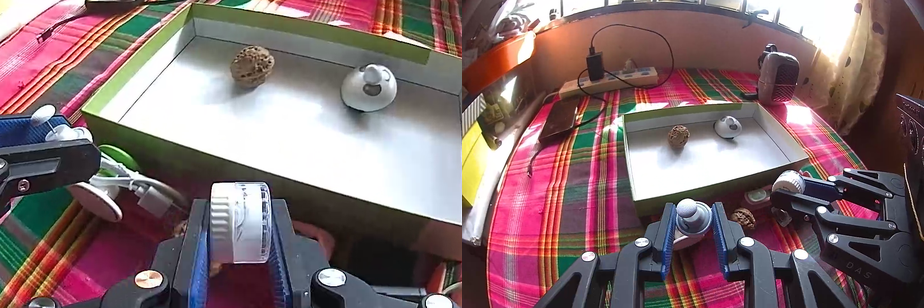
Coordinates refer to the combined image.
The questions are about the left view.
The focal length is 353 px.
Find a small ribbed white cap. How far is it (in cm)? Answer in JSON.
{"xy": [240, 222], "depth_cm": 10.2}
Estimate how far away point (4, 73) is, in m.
0.309
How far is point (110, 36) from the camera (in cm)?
33.5
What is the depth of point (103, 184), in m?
0.175
